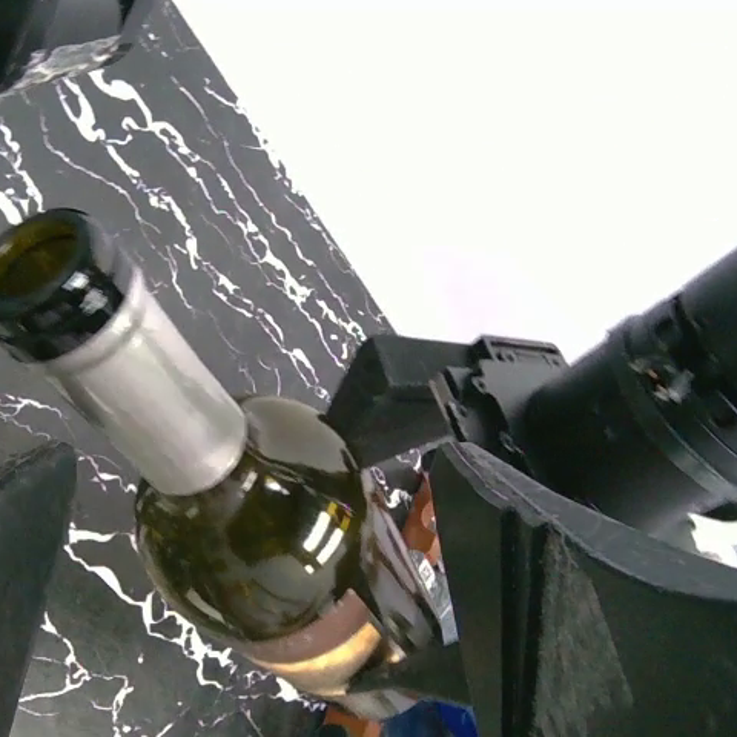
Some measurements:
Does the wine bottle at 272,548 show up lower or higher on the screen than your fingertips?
Lower
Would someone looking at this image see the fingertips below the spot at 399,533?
No
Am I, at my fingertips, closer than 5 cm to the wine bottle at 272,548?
Yes
